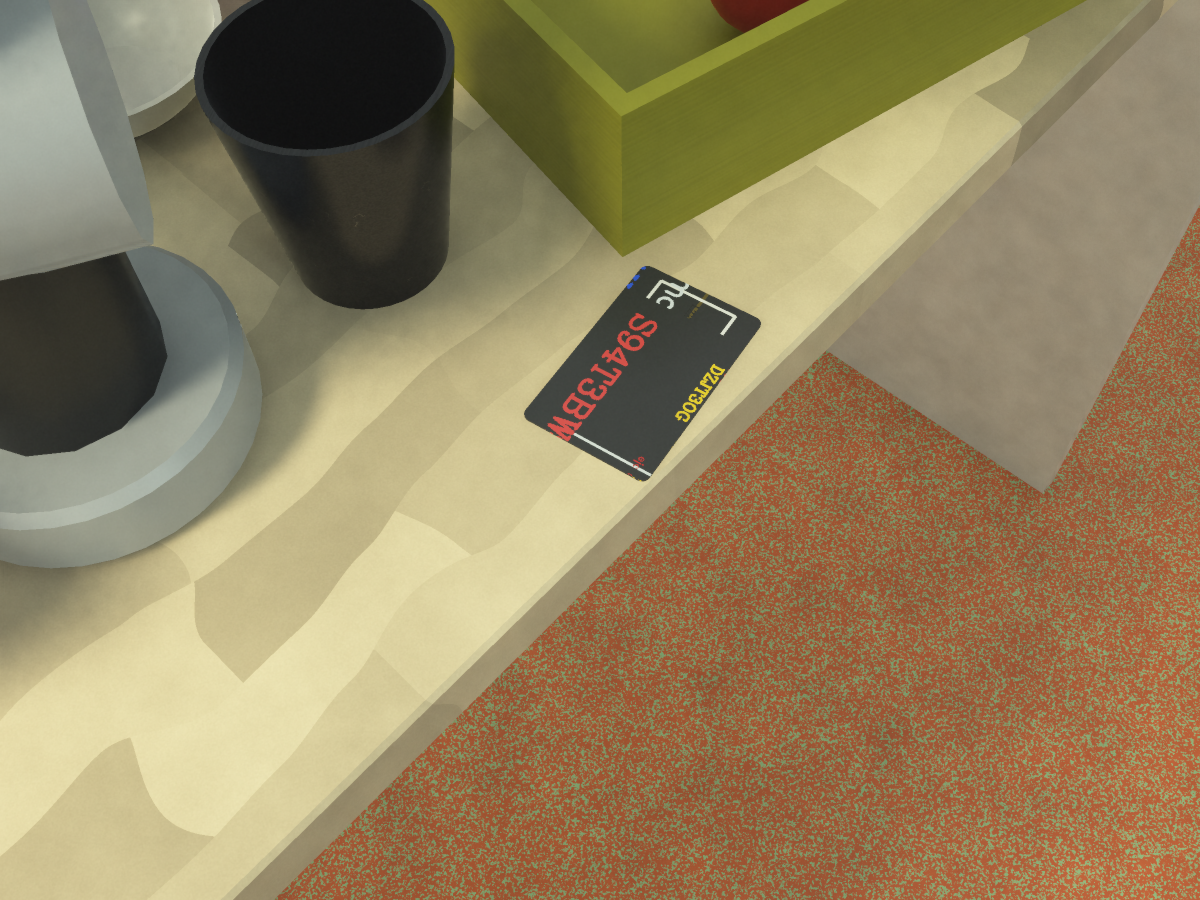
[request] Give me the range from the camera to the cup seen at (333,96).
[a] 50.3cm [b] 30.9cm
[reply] a
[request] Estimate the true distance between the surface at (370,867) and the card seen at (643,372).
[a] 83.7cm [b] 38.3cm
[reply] a
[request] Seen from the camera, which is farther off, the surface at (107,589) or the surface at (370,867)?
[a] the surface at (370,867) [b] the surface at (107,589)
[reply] a
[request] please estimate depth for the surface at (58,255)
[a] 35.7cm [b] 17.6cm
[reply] a
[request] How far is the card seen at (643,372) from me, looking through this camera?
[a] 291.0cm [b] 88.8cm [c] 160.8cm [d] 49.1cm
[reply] d
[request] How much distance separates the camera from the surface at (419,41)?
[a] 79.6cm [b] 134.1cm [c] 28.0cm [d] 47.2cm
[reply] d
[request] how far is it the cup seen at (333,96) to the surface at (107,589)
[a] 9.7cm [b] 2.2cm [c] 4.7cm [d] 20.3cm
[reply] d
